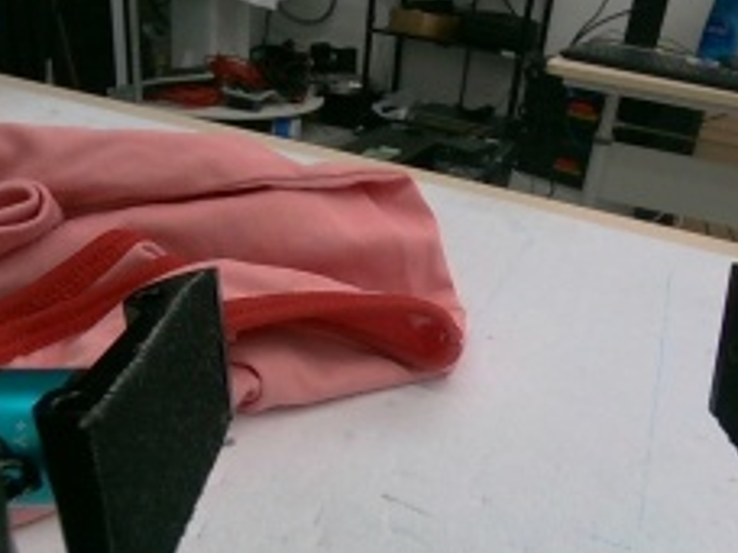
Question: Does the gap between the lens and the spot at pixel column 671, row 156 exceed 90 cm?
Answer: Yes

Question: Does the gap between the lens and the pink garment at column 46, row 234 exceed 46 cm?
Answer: No

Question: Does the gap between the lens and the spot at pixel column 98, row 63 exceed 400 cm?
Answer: No

